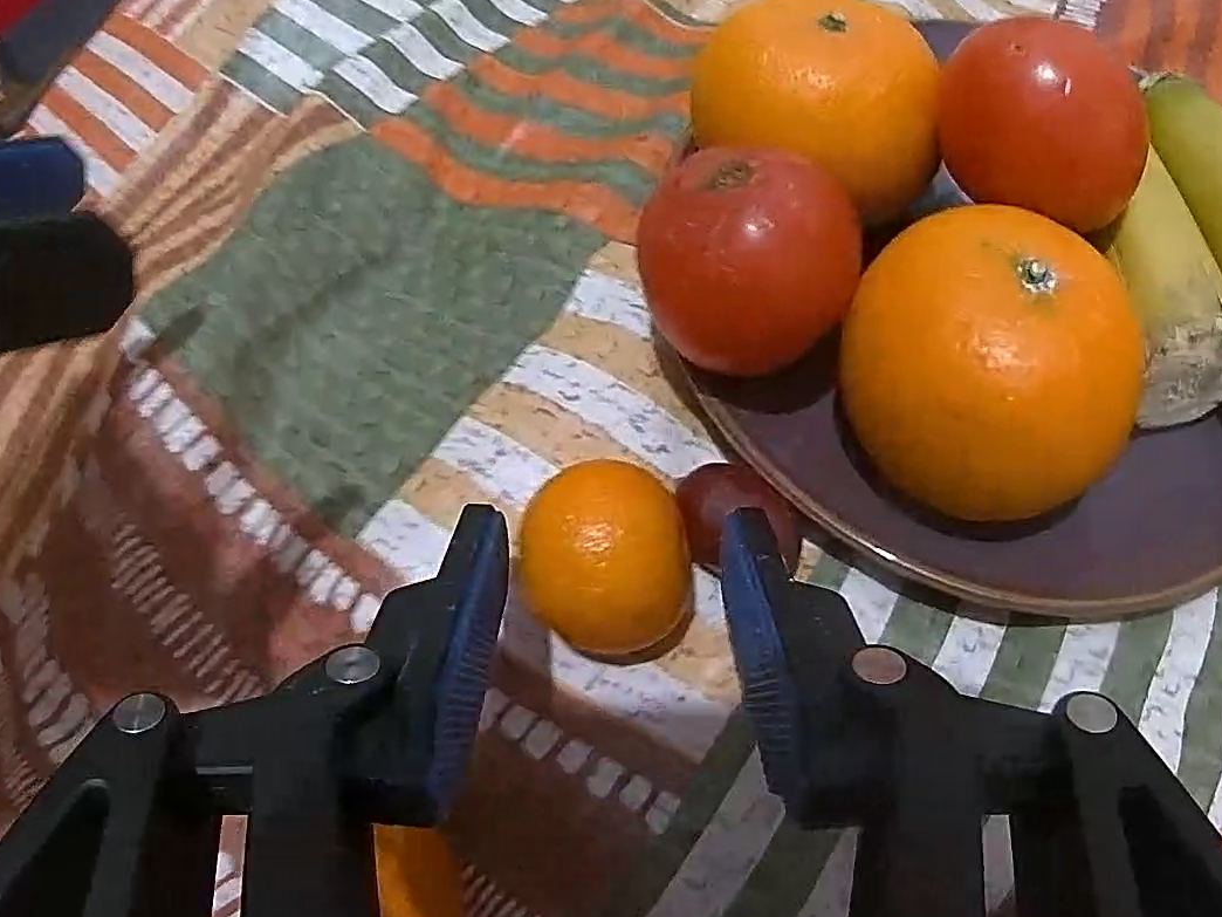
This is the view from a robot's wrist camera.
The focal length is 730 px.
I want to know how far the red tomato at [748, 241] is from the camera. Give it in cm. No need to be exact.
The z-distance from the camera to the red tomato at [748, 241] is 13 cm.
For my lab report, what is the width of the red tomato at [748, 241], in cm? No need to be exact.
A grasp on the red tomato at [748, 241] requires a jaw opening of about 4 cm.
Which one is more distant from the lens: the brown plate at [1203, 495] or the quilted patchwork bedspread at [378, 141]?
For the brown plate at [1203, 495] versus the quilted patchwork bedspread at [378, 141], the deeper object is the quilted patchwork bedspread.
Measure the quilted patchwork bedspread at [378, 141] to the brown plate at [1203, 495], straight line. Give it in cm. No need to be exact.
Going straight from the quilted patchwork bedspread at [378, 141] to the brown plate at [1203, 495] covers 26 cm.
